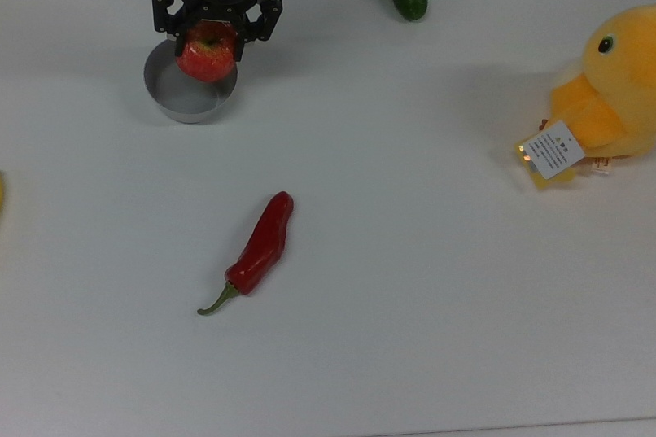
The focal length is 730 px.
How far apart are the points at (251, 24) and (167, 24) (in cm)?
9.5
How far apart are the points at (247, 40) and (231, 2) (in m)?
0.10
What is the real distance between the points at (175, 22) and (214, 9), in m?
0.05
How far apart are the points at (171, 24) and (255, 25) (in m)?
0.10
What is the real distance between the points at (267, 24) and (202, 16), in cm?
7.4
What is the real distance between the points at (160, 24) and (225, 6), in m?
0.08
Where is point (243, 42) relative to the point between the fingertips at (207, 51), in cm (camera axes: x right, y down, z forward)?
4.2, -0.6, -3.0
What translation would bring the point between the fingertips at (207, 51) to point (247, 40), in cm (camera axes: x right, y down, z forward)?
4.6, -0.8, -3.5
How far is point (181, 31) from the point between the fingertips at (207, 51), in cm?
6.0
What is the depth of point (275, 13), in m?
0.79
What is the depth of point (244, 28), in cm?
80.0
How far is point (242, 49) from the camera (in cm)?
84.0
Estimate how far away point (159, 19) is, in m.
0.79
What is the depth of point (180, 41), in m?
0.83
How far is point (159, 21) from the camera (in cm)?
79.6
